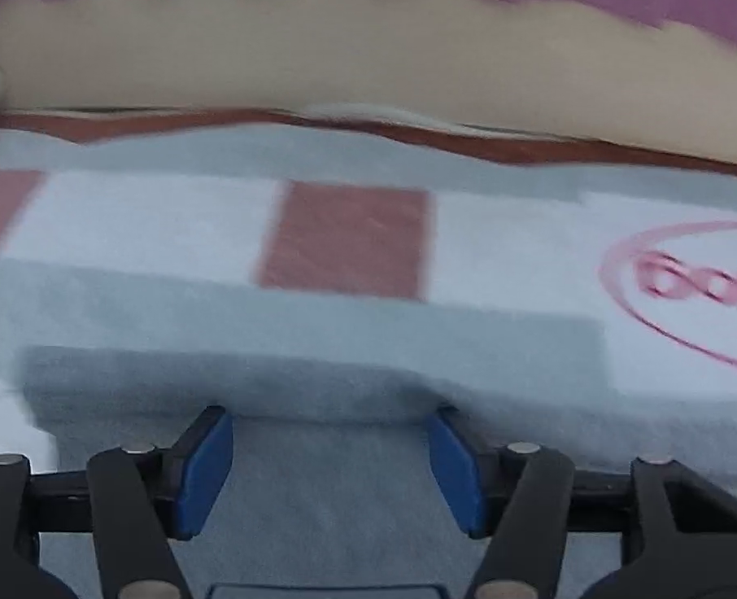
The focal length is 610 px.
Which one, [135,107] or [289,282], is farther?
[135,107]

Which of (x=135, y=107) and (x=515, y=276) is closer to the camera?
(x=515, y=276)

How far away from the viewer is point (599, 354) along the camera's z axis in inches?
9.35

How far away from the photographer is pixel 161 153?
31.0 cm

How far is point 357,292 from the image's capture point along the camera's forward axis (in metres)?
0.256

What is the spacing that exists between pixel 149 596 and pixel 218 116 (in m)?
0.303

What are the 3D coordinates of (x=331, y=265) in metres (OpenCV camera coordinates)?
(-0.016, -0.015, 0.265)

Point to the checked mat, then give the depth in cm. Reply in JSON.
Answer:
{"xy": [349, 249], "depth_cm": 27.2}

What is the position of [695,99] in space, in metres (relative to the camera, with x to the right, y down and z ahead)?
(0.172, -0.103, 0.275)

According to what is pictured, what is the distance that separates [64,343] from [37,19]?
0.644 feet

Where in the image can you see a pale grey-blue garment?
(316,395)

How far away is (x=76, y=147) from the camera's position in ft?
1.034

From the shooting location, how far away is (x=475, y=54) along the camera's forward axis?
28.2 centimetres

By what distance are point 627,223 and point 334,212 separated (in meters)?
0.147

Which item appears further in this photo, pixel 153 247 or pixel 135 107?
pixel 135 107

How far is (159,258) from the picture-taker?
26.3cm

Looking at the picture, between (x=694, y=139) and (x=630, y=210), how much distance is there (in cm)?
6.0

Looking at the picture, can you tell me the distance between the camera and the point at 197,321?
9.44 inches

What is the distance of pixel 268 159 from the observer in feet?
1.008
